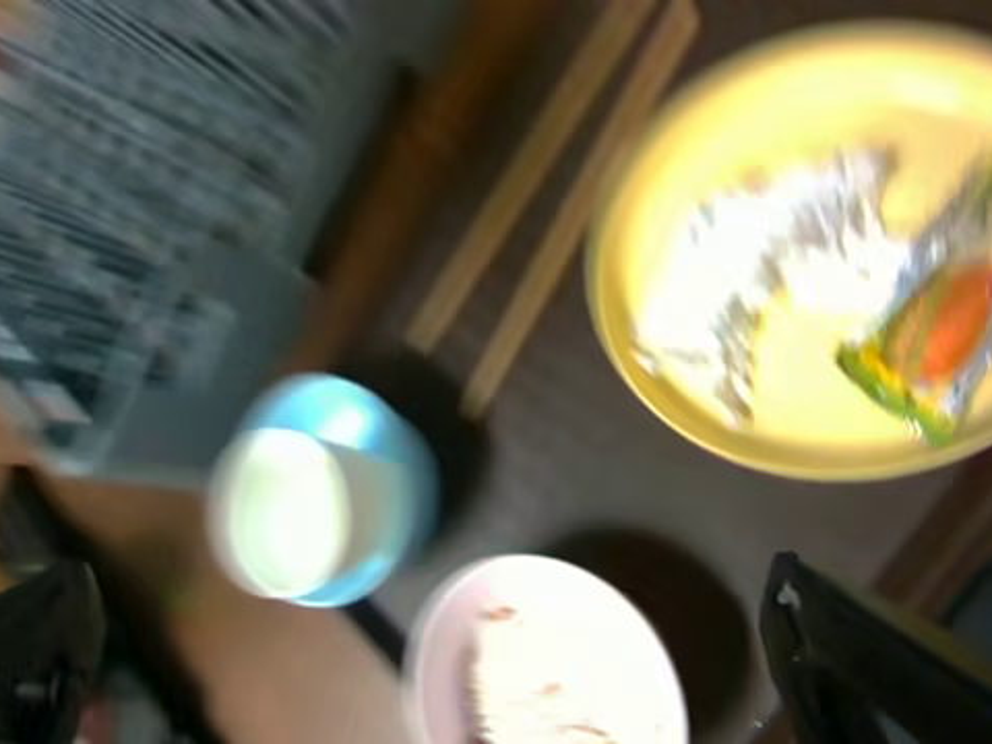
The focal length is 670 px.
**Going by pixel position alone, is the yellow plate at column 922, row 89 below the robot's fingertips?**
No.

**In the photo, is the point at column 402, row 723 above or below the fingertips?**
Below.

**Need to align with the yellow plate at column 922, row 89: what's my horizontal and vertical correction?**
Right 20.3 cm / up 6.2 cm.

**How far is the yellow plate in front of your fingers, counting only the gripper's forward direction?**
22.2 cm.

